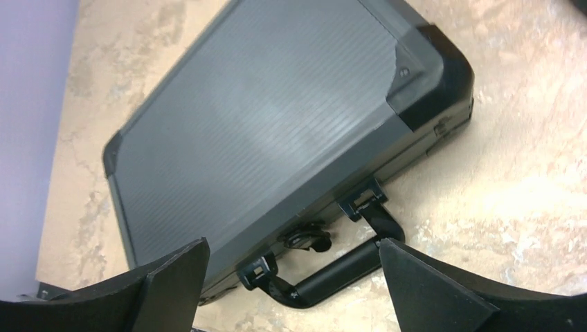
### In the left-right direction, how far is the black carry handle at pixel (x=300, y=297) from the fingers (mm)? Reply in plain English.
For the fingers to line up with the black carry handle at pixel (x=300, y=297), the hand should shift 4mm to the right.

### how much further does the gripper need to advance to be level with the black carry handle at pixel (x=300, y=297)
Answer in mm. Reply in plain English.
Ignoring sideways offset, the black carry handle at pixel (x=300, y=297) is ahead of the fingertips along the tool axis by 42mm.

